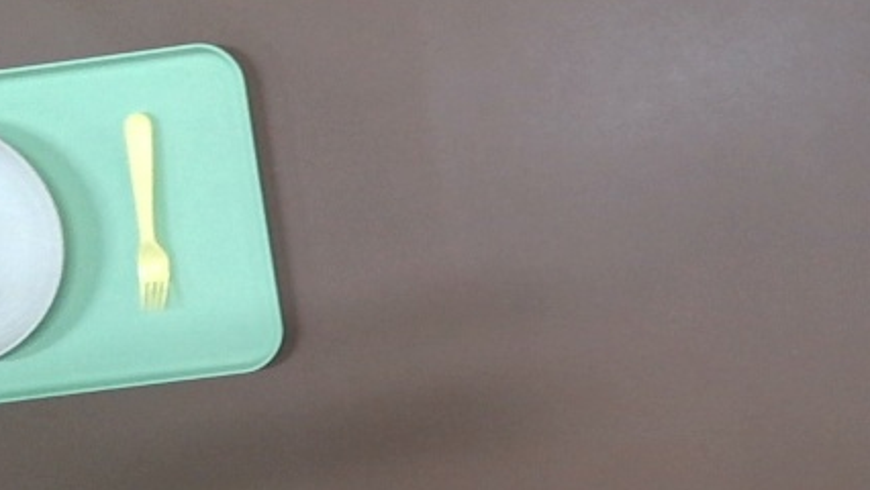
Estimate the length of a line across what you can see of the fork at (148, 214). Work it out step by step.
Physical size ≈ 16.0 cm
Opposite edges: (138, 112), (158, 309)
Apparent size = √((158 - 138)² + (309 - 112)²) = 198 px
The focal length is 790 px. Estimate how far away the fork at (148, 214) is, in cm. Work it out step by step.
Distance from the camera = focal length × physical size / apparent size = 790 × 16.0 / 198 = 63.8 cm
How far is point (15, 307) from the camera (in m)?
0.64
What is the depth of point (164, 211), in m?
0.64
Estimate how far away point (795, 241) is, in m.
0.64
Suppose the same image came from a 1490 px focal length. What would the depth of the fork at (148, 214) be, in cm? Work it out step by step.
Distance from the camera = focal length × physical size / apparent size = 1490 × 16.0 / 198 = 120.4 cm
